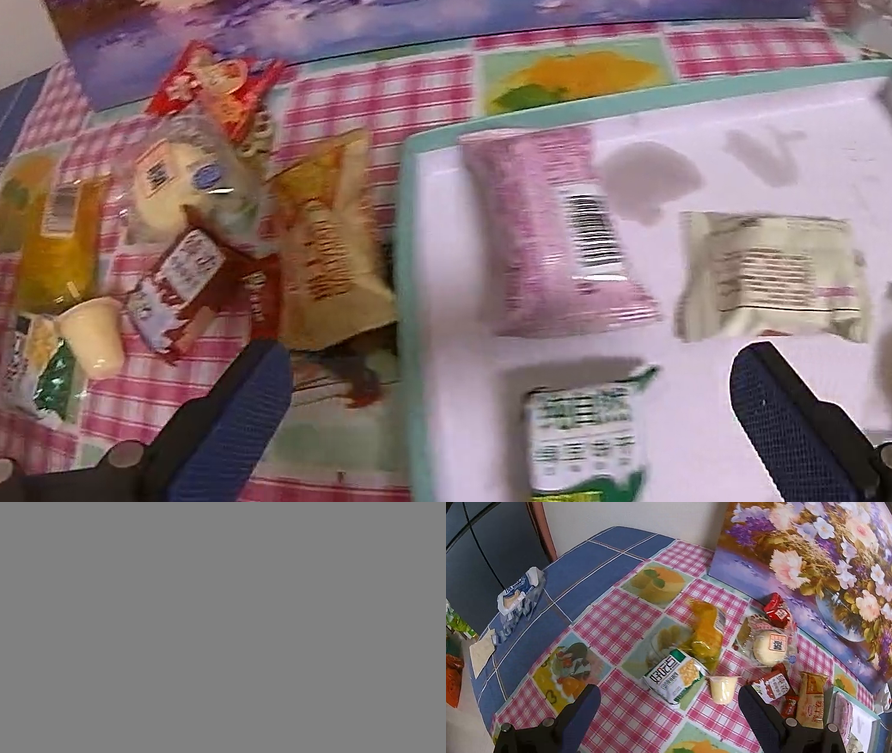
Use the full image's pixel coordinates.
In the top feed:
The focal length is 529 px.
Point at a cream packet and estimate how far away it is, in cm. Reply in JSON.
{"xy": [767, 288], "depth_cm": 19.7}
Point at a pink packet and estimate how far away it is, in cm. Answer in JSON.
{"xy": [549, 226], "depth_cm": 20.7}
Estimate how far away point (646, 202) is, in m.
0.249
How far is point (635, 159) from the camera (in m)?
0.263
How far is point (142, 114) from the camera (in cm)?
35.3
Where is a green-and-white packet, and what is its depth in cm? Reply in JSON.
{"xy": [588, 448], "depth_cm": 16.9}
